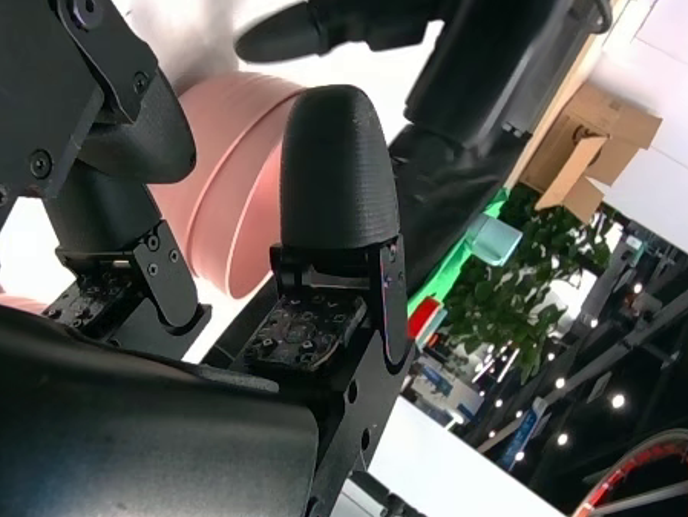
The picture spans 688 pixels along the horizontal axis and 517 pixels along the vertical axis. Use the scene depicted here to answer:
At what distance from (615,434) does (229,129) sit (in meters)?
5.646

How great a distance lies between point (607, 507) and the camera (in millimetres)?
5031

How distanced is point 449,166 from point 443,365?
16.375ft

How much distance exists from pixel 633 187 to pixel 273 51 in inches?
101.96

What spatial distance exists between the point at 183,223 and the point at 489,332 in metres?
3.517

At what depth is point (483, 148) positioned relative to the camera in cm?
26.1

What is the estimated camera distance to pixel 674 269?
500.7 cm

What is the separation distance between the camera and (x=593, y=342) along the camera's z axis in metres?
5.257

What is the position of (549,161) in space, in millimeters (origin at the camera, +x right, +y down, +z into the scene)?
(783, -368, 2316)

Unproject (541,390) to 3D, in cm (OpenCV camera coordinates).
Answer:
(171.5, 114.5, 525.8)

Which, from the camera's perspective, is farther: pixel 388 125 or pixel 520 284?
pixel 520 284

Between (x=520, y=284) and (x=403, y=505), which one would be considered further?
(x=520, y=284)

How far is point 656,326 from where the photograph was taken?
16.604ft

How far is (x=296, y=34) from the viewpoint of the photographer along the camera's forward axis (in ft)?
0.873

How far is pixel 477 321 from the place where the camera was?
3594 millimetres

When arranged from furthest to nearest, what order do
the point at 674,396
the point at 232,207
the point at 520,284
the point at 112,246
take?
the point at 674,396, the point at 520,284, the point at 232,207, the point at 112,246

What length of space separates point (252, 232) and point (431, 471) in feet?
8.151

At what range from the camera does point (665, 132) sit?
7.508ft

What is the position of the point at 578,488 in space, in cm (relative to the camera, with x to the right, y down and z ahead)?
(201.9, 198.2, 519.5)

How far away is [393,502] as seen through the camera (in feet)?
3.322

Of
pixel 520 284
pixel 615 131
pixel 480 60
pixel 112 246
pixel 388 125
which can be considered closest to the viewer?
pixel 112 246

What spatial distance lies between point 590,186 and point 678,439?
3075mm

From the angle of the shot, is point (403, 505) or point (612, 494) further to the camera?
point (612, 494)
